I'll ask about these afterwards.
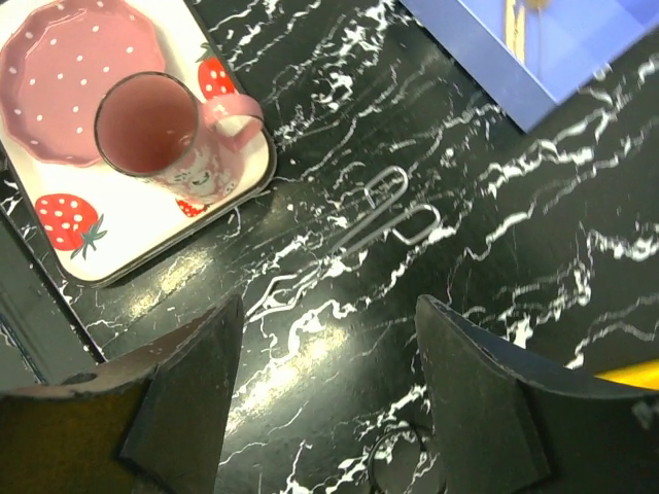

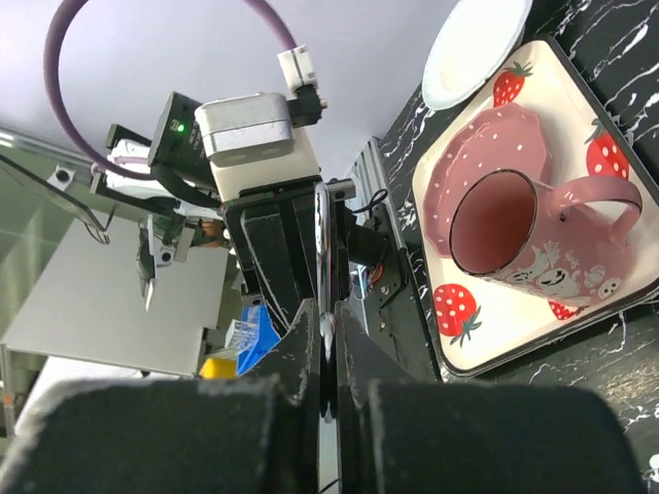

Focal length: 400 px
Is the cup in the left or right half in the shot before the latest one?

Left

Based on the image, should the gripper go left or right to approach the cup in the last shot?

Right

